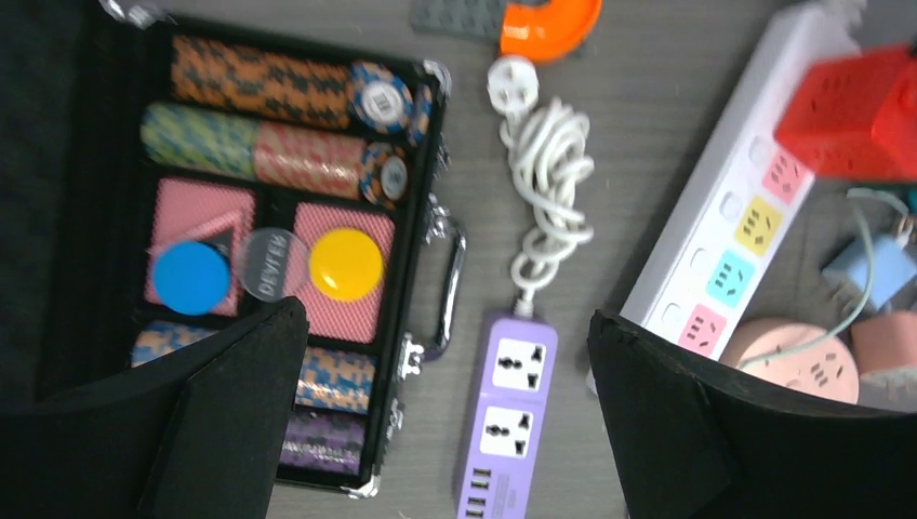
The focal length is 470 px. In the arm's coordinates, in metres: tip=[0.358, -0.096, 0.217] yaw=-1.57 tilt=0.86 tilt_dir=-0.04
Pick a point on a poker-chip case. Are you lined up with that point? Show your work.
Poker-chip case: pixel (84, 186)
Going straight down, the gripper lands at: (437, 280)
Gap right in the picture: about -0.227 m
Gap up in the picture: about 0.063 m
Picture right, in the arm's axes = (cos(yaw), sin(yaw)) = (cos(-1.57), sin(-1.57)) = (0.001, -1.000)
Picture up, in the arm's axes = (-sin(yaw), cos(yaw)) = (1.000, 0.001)
Move = gap right * picture right + gap up * picture up = -0.227 * (0.001, -1.000) + 0.063 * (1.000, 0.001) = (0.063, 0.227) m
Goal = tip + move = (0.358, -0.096) + (0.063, 0.227) = (0.421, 0.131) m
Length of the move = sqrt(0.063^2 + 0.227^2) = 0.236 m
Lined up (within 0.02 m)? 0.236 >= 0.02, so no
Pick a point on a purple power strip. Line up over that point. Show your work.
Purple power strip: pixel (497, 469)
Going straight down, the gripper lands at: (437, 280)
Gap right in the picture: about 0.043 m
Gap up in the picture: about -0.133 m
Picture right, in the arm's axes = (cos(yaw), sin(yaw)) = (cos(-1.57), sin(-1.57)) = (0.001, -1.000)
Picture up, in the arm's axes = (-sin(yaw), cos(yaw)) = (1.000, 0.001)
Move = gap right * picture right + gap up * picture up = 0.043 * (0.001, -1.000) + (-0.133) * (1.000, 0.001) = (-0.133, -0.043) m
Goal = tip + move = (0.358, -0.096) + (-0.133, -0.043) = (0.225, -0.139) m
Length of the move = sqrt((-0.133)^2 + (-0.043)^2) = 0.140 m
Lined up before moving (within 0.02 m)? 0.140 >= 0.02, so no
